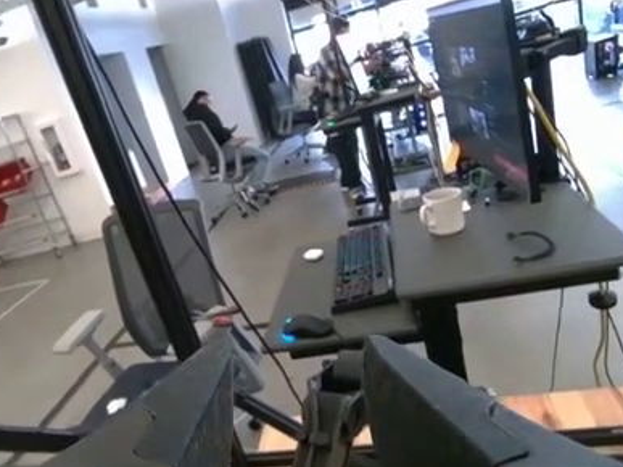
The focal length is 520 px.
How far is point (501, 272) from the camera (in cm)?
105.3
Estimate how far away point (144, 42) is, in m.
5.604
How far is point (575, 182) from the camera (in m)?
1.376
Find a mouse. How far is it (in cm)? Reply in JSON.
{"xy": [303, 326], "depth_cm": 122.3}
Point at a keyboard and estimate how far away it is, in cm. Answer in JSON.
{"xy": [364, 279], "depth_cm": 129.9}
